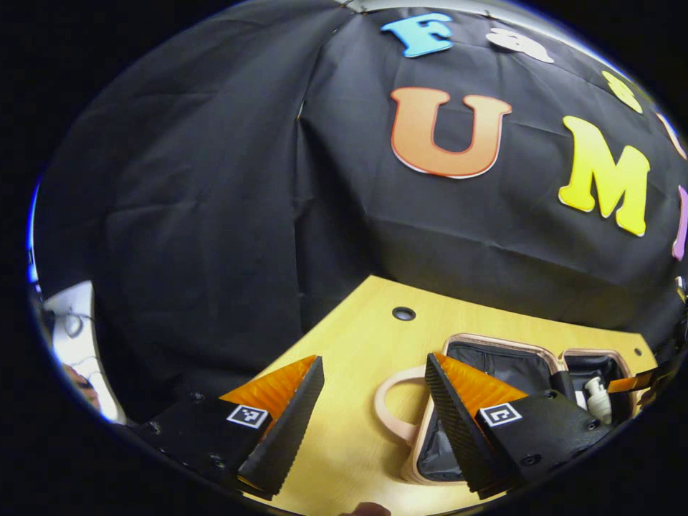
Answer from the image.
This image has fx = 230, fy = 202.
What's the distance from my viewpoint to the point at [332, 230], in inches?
25 inches
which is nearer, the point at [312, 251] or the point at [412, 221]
the point at [412, 221]
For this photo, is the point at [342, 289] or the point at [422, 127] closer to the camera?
the point at [422, 127]
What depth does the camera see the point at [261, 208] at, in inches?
21 inches
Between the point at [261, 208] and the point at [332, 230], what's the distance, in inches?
8 inches
